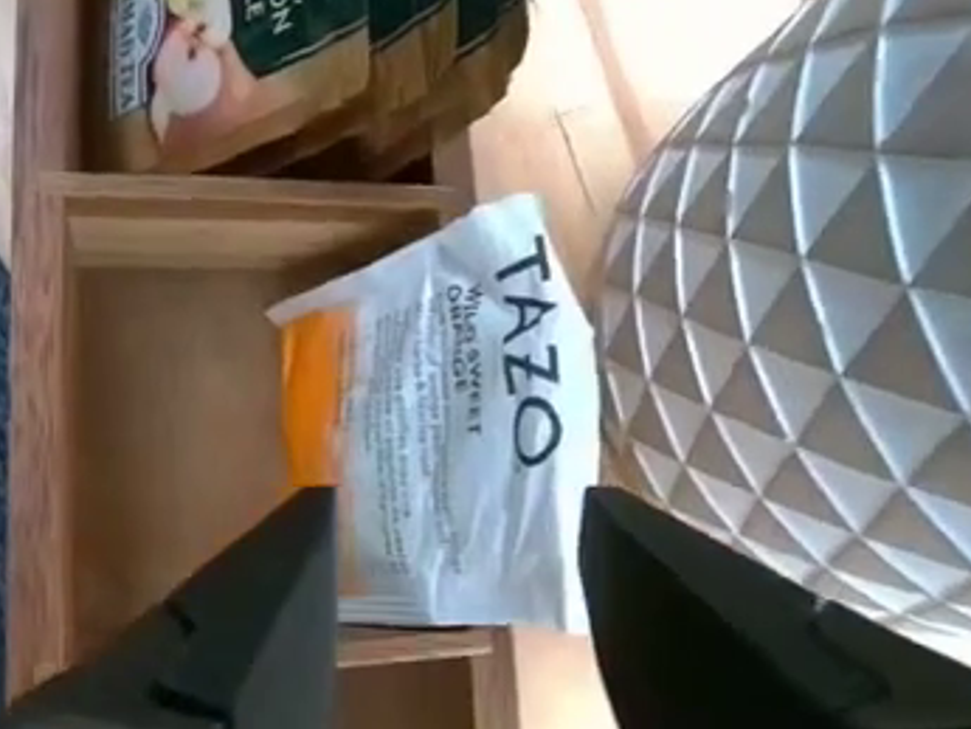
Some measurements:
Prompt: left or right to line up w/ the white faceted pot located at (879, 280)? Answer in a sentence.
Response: Relative to the gripper, the white faceted pot located at (879, 280) is on the right.

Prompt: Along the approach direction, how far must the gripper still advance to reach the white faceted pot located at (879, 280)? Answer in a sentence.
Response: Projected onto the approach axis, the distance from the fingertips to the white faceted pot located at (879, 280) comes to 0.016 m.

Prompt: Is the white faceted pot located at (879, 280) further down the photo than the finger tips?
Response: No.

